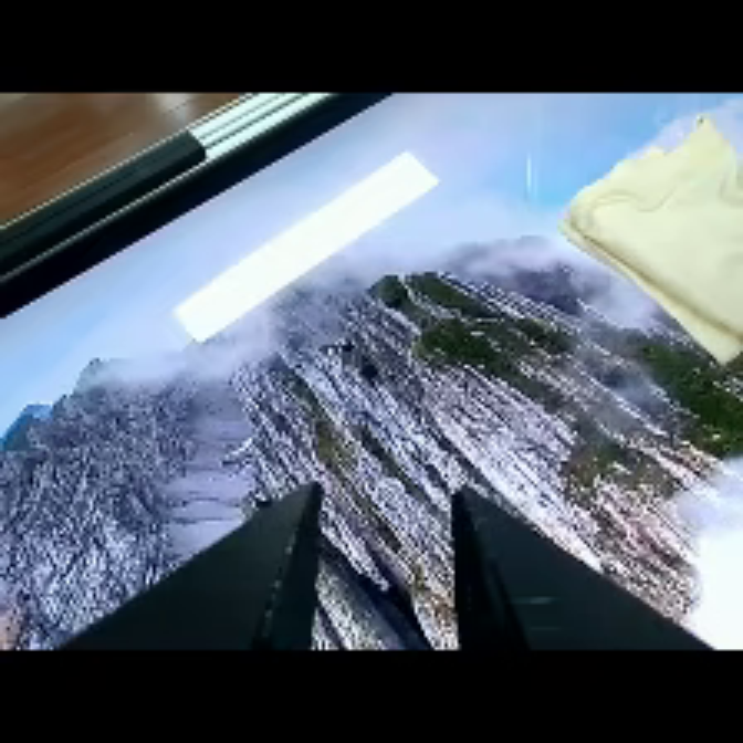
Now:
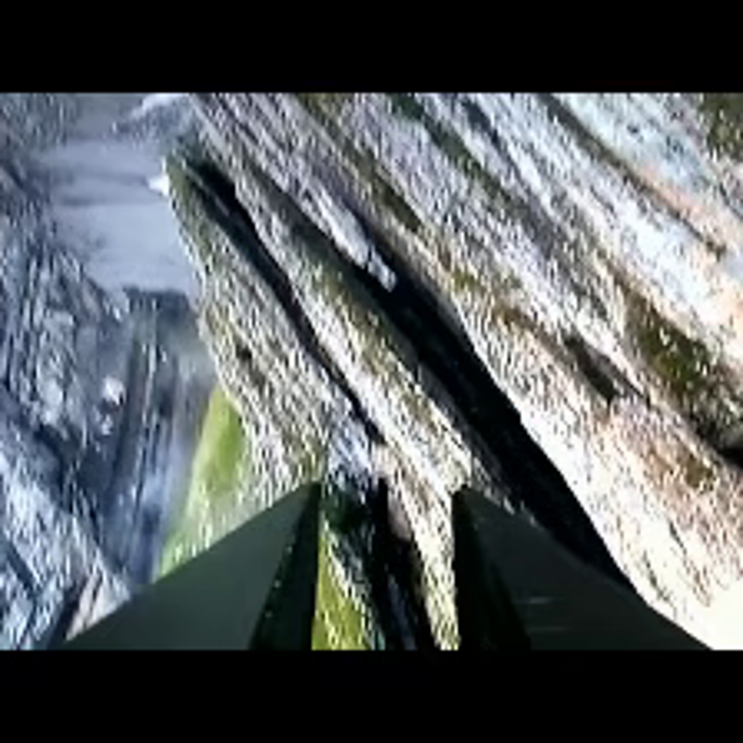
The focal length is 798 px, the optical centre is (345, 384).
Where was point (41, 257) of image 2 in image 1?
[156, 564]
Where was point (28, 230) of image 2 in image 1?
[149, 544]
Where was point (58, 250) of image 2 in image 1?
[170, 558]
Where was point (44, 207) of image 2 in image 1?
[163, 525]
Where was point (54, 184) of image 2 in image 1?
[172, 507]
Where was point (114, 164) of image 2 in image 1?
[219, 489]
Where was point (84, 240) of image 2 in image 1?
[192, 548]
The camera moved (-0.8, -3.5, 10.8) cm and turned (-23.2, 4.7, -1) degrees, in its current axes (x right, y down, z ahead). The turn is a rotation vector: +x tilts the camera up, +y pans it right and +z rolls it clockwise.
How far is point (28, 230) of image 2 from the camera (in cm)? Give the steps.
In image 1: (149, 544)
Lens distortion: small
Corrected for the turn = (149, 544) rotated by (23.2, -4.7, 1) degrees = (77, 212)
Shift in x = 77 − 28 = 49 px
Pixels from centre = 77 − 345 = -268 px
Depth = (focal length × move right − pixels from centre × move ahead) ÷ shift = (798 × (-0.8) − (-268) × 10.8) ÷ 49 = (-638.4 − (-2894.4)) ÷ 49 = 2256 ÷ 49 = 46.0 cm
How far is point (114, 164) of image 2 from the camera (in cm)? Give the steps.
In image 1: (219, 489)
Lens distortion: small
Corrected for the turn = (219, 489) rotated by (23.2, -4.7, 1) degrees = (146, 155)
Shift in x = 146 − 114 = 32 px
Pixels from centre = 146 − 345 = -199 px
Depth = (focal length × move right − pixels from centre × move ahead) ÷ shift = (798 × (-0.8) − (-199) × 10.8) ÷ 32 = (-638.4 − (-2149.2)) ÷ 32 = 1510.8 ÷ 32 = 47.2 cm
